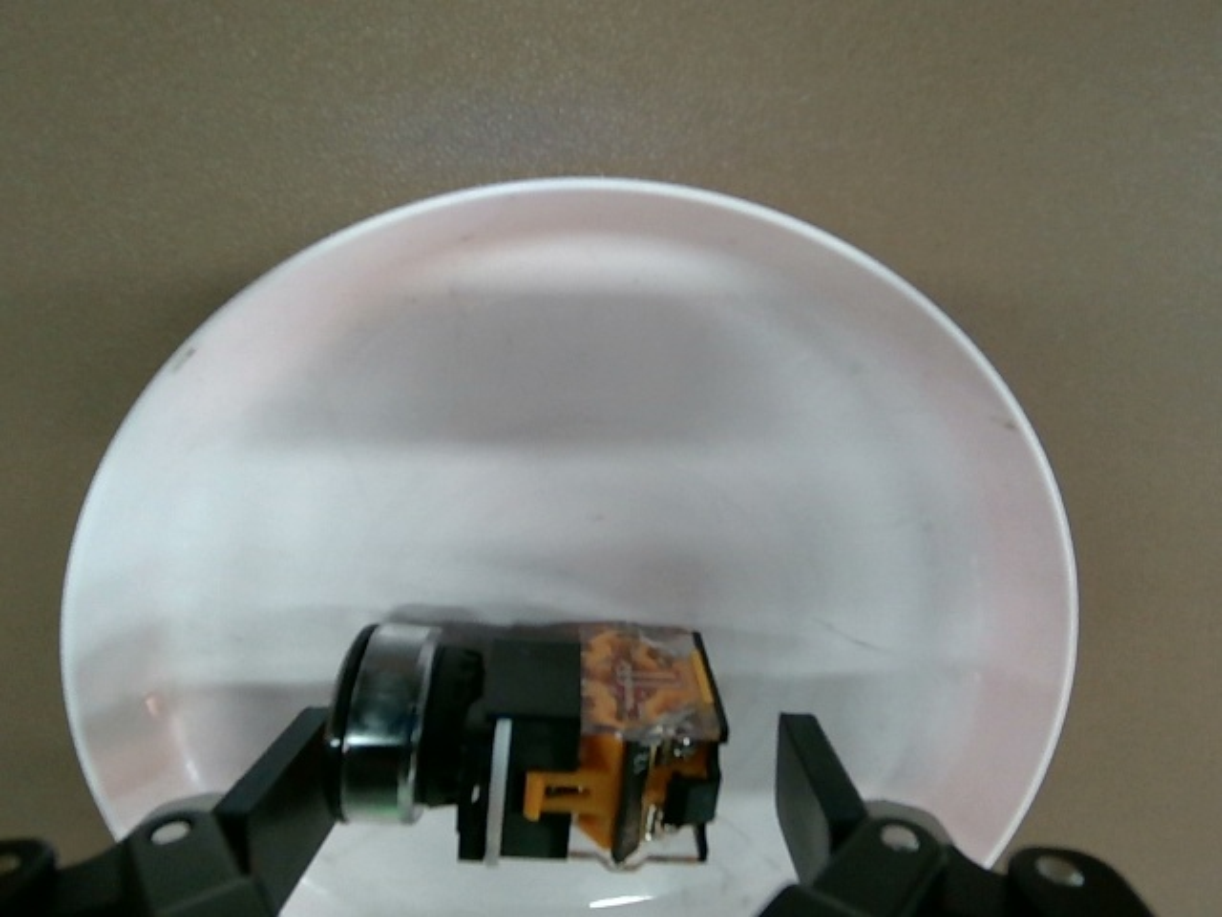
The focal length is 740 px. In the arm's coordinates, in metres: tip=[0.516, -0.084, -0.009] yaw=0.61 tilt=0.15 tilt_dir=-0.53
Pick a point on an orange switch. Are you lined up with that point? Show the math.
Orange switch: pixel (556, 736)
Spot straight below the gripper: (567, 730)
Gap right in the picture ~ -0.001 m
Gap up in the picture ~ 0.025 m
Picture right, in the arm's axes = (cos(yaw), sin(yaw)) = (cos(0.61), sin(0.61)) = (0.820, 0.573)
Picture up, in the arm's axes = (-sin(yaw), cos(yaw)) = (-0.573, 0.820)
Move = gap right * picture right + gap up * picture up = -0.001 * (0.820, 0.573) + 0.025 * (-0.573, 0.820) = (-0.015, 0.020) m
Goal = tip + move = (0.516, -0.084) + (-0.015, 0.020) = (0.501, -0.064) m
Distance to move = sqrt((-0.015)**2 + 0.020**2) = 0.025 m
Lined up (within 0.02 m)? 0.025 >= 0.02, so no
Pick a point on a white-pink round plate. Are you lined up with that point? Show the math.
White-pink round plate: pixel (571, 384)
Spot straight below the gripper: (567, 730)
Gap right in the picture ~ 0.003 m
Gap up in the picture ~ 0.078 m
Picture right, in the arm's axes = (cos(yaw), sin(yaw)) = (cos(0.61), sin(0.61)) = (0.820, 0.573)
Picture up, in the arm's axes = (-sin(yaw), cos(yaw)) = (-0.573, 0.820)
Move = gap right * picture right + gap up * picture up = 0.003 * (0.820, 0.573) + 0.078 * (-0.573, 0.820) = (-0.042, 0.066) m
Goal = tip + move = (0.516, -0.084) + (-0.042, 0.066) = (0.474, -0.018) m
Distance to move = sqrt((-0.042)**2 + 0.066**2) = 0.078 m
Lined up (within 0.02 m)? 0.078 >= 0.02, so no
